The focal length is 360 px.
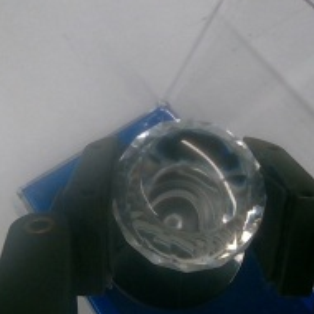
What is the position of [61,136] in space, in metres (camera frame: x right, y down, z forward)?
(-0.052, -0.011, 0.195)

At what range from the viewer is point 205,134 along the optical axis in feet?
0.300

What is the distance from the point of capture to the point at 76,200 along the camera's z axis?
0.078 m

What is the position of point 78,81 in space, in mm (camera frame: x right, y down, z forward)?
(-46, -44, 208)

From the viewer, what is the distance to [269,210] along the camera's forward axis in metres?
0.085

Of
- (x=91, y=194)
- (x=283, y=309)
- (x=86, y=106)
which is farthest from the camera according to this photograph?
(x=86, y=106)

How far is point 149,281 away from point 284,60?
0.180m

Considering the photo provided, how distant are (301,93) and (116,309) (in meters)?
0.159

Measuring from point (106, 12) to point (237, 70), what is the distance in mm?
91

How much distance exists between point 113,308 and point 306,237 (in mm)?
99

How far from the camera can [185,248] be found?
82 mm

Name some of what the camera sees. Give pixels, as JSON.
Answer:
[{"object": "faceted clear stamp", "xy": [187, 195]}]

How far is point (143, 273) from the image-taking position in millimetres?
92

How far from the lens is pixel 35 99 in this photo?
0.202 meters

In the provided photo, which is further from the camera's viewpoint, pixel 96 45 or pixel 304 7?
pixel 304 7

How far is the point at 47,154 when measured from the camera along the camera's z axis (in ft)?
0.622

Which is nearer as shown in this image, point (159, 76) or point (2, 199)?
point (2, 199)

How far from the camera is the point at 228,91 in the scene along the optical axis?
0.212 meters
